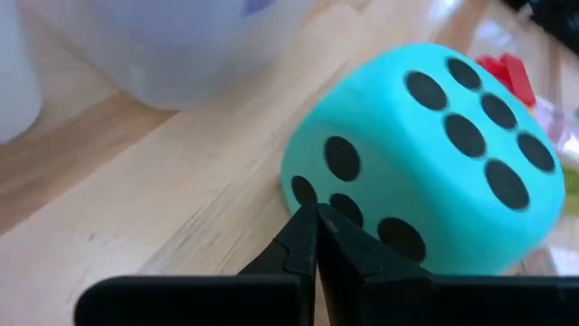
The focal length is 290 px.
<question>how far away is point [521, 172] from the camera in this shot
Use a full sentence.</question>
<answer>Measured from the camera, point [521, 172] is 3.8 in away.</answer>
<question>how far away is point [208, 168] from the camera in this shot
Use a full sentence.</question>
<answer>Measured from the camera, point [208, 168] is 5.7 in away.</answer>
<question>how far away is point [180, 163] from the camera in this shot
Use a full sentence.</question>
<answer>Measured from the camera, point [180, 163] is 5.6 in away.</answer>
